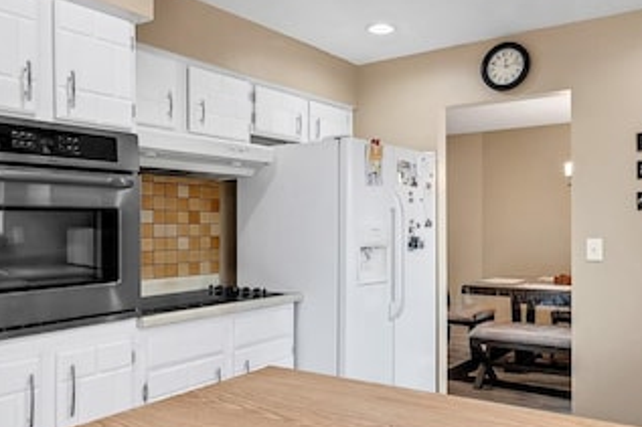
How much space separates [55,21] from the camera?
2290mm

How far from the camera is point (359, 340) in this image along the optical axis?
3218 mm

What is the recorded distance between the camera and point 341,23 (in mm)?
3455

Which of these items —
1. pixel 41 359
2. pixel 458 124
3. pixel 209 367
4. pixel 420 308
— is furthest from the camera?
pixel 458 124

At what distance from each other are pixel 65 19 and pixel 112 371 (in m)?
1.35

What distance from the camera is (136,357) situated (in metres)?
2.53

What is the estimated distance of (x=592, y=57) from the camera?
10.7 feet

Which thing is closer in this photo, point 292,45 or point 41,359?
point 41,359

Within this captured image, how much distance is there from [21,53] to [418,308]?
99.6 inches

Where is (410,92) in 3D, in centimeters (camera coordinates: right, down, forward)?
(62, -82, 402)

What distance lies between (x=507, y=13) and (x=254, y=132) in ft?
5.15

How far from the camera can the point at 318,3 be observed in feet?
10.4

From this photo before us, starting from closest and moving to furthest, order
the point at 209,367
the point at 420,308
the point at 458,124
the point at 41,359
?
the point at 41,359 < the point at 209,367 < the point at 420,308 < the point at 458,124

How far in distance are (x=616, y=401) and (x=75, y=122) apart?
2.99 meters

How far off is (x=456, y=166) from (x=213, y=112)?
15.7ft

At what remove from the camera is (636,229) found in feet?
10.0

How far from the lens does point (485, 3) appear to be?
122 inches

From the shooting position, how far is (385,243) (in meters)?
3.45

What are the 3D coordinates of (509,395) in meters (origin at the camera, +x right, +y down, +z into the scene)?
(1.41, 1.36, 4.20)

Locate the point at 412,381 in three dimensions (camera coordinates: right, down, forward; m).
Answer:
(0.59, 1.07, 3.64)

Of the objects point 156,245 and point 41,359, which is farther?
point 156,245

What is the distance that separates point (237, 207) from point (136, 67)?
1071mm

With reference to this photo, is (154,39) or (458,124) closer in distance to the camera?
(154,39)
